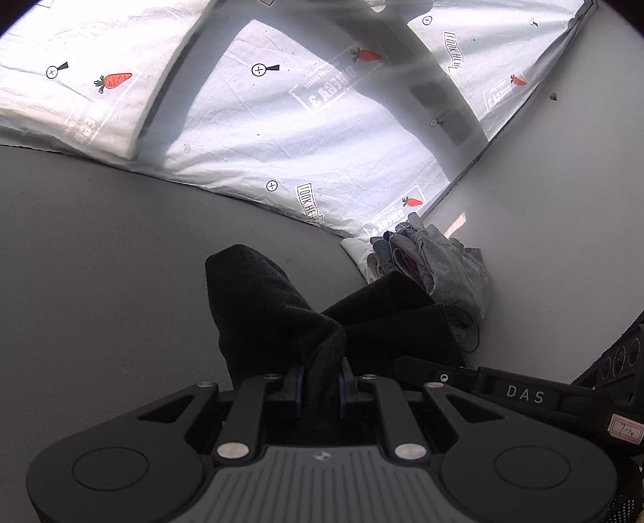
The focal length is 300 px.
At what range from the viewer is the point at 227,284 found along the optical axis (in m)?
0.145

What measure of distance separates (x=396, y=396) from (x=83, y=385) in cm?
26.2

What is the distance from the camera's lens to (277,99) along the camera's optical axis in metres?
0.492

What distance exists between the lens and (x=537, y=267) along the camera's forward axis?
2.256 feet

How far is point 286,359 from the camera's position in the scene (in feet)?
0.445

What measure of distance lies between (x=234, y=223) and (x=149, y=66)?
35.1cm

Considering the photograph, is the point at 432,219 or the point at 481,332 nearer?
the point at 481,332

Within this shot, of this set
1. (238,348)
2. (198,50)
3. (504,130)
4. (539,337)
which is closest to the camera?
(238,348)

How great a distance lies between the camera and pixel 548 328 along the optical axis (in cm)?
64.6

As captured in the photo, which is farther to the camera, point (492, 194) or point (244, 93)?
point (492, 194)

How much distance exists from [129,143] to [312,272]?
1.475ft

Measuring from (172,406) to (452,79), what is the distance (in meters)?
0.842

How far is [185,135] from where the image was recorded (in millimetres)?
472

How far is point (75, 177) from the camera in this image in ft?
1.122

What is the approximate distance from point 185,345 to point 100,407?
0.407 ft

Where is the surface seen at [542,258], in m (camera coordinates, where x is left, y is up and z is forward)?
(-0.616, 0.104, 0.676)

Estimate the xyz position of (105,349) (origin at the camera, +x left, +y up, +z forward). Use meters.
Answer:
(0.209, -0.052, 0.235)

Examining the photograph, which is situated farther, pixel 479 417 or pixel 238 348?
pixel 238 348

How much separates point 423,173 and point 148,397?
85.6 cm

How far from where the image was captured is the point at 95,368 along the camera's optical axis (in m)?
0.216

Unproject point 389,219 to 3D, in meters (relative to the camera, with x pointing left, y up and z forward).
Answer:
(-0.209, 0.234, 0.903)

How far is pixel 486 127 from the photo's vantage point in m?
0.712

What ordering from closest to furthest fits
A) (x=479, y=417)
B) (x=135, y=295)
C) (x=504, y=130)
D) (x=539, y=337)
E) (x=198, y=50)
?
1. (x=479, y=417)
2. (x=135, y=295)
3. (x=198, y=50)
4. (x=539, y=337)
5. (x=504, y=130)
